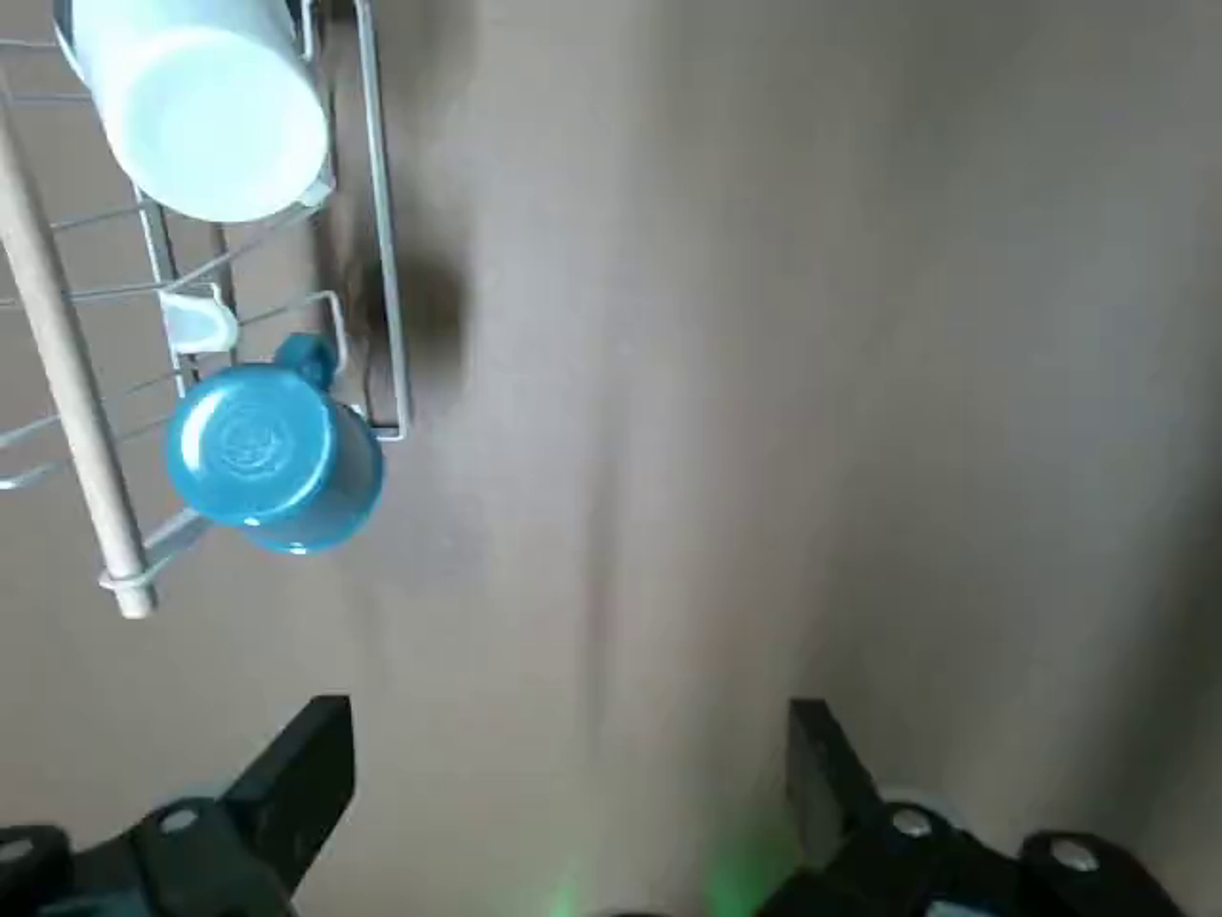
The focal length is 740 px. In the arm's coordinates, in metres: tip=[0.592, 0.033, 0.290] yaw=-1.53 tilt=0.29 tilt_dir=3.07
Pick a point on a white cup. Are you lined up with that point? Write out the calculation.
White cup: pixel (205, 96)
Where the gripper would land: (624, 352)
Gap right in the image ≈ -0.119 m
Gap up in the image ≈ 0.125 m
Image right, in the arm's axes = (cos(yaw), sin(yaw)) = (cos(-1.53), sin(-1.53)) = (0.041, -0.999)
Image up, in the arm's axes = (-sin(yaw), cos(yaw)) = (0.999, 0.041)
Move = gap right × image right + gap up × image up = -0.119 × (0.041, -0.999) + 0.125 × (0.999, 0.041) = (0.120, 0.124) m
Target = tip + move = (0.592, 0.033) + (0.120, 0.124) = (0.712, 0.157) m
Distance to move = √(0.120² + 0.124²) = 0.173 m
Lined up (within 0.02 m)? 0.173 ≥ 0.02, so no
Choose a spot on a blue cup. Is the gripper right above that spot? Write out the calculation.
Blue cup: pixel (273, 459)
Where the gripper would land: (624, 352)
Gap right in the image ≈ -0.129 m
Gap up in the image ≈ 0.000 m
Image right, in the arm's axes = (cos(yaw), sin(yaw)) = (cos(-1.53), sin(-1.53)) = (0.041, -0.999)
Image up, in the arm's axes = (-sin(yaw), cos(yaw)) = (0.999, 0.041)
Move = gap right × image right + gap up × image up = -0.129 × (0.041, -0.999) + 0.000 × (0.999, 0.041) = (-0.005, 0.129) m
Target = tip + move = (0.592, 0.033) + (-0.005, 0.129) = (0.587, 0.162) m
Distance to move = √((-0.005)² + 0.129²) = 0.129 m
Lined up (within 0.02 m)? 0.129 ≥ 0.02, so no
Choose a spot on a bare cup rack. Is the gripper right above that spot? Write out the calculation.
Bare cup rack: pixel (134, 554)
Where the gripper would land: (624, 352)
Gap right in the image ≈ -0.185 m
Gap up in the image ≈ -0.034 m
Image right, in the arm's axes = (cos(yaw), sin(yaw)) = (cos(-1.53), sin(-1.53)) = (0.041, -0.999)
Image up, in the arm's axes = (-sin(yaw), cos(yaw)) = (0.999, 0.041)
Move = gap right × image right + gap up × image up = -0.185 × (0.041, -0.999) + (-0.034) × (0.999, 0.041) = (-0.042, 0.183) m
Target = tip + move = (0.592, 0.033) + (-0.042, 0.183) = (0.550, 0.216) m
Distance to move = √((-0.042)² + 0.183²) = 0.188 m
Lined up (within 0.02 m)? 0.188 ≥ 0.02, so no
